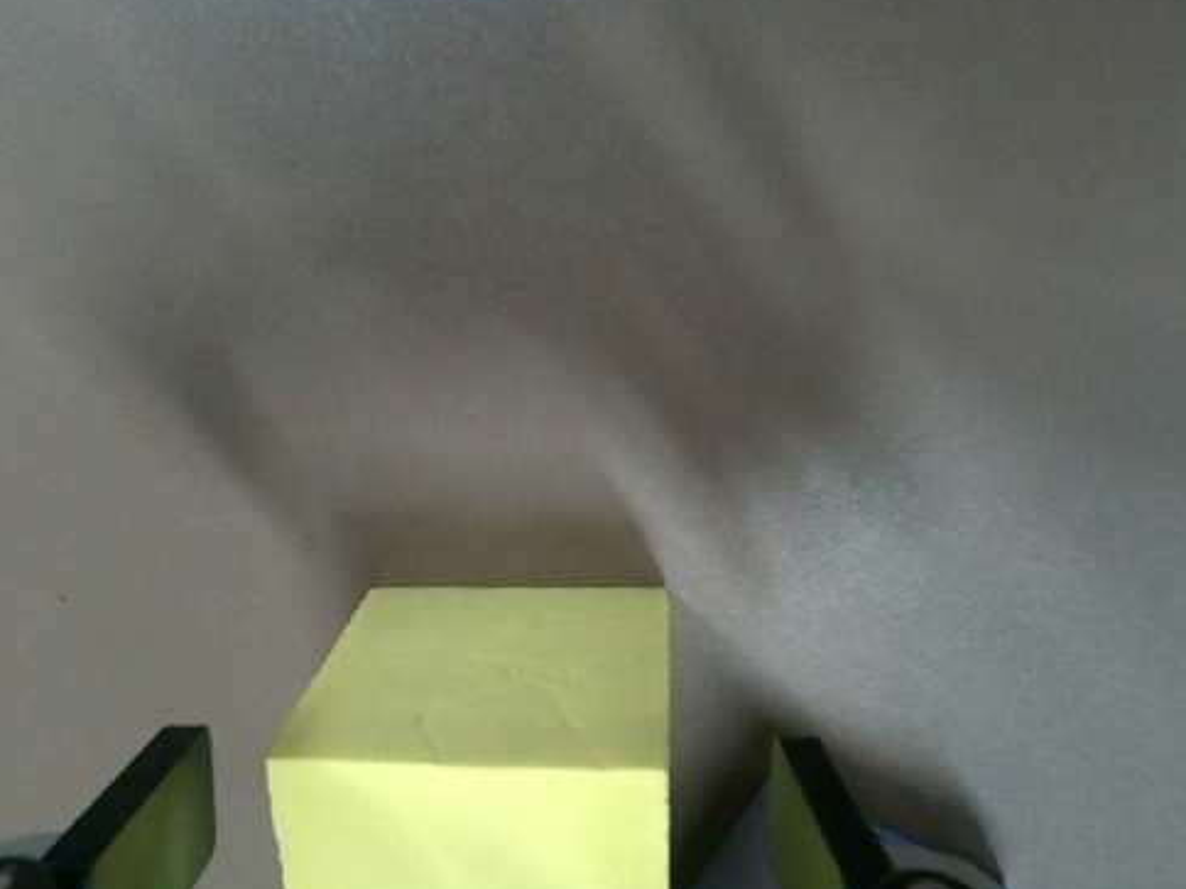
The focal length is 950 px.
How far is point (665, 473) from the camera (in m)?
0.19
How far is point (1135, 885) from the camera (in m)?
0.20
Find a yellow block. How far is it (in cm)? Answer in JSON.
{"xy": [466, 767], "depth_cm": 14.8}
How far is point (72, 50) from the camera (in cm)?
18.1
